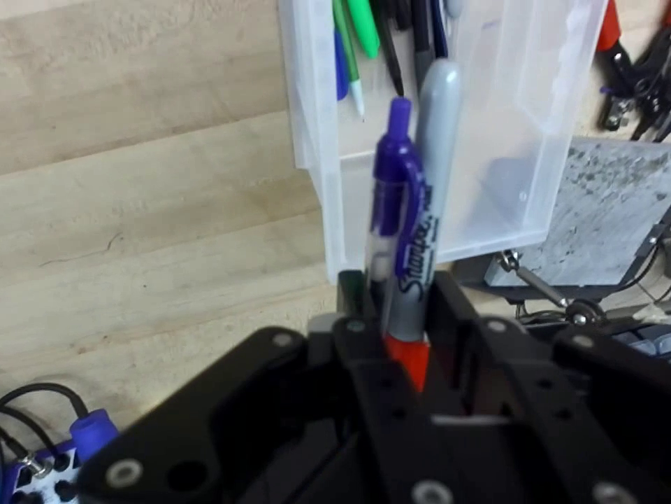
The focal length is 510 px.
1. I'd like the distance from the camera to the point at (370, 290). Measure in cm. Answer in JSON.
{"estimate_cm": 15.6}
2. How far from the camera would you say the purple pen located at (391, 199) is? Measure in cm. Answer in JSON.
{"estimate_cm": 14.5}
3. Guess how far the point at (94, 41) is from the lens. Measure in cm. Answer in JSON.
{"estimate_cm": 31.2}
